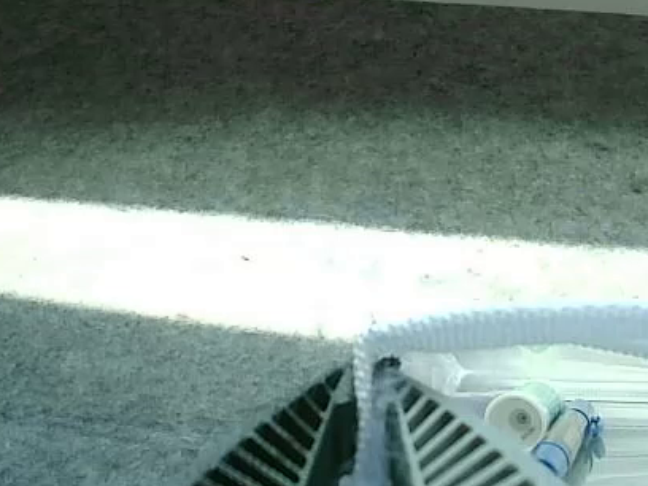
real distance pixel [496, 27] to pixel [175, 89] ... 5.9 inches.
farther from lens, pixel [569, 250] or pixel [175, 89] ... Pixel [175, 89].
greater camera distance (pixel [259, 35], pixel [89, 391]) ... Pixel [259, 35].
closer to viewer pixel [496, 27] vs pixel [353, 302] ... Pixel [353, 302].
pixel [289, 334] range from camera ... 10.9 inches.
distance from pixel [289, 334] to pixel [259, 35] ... 5.8 inches.
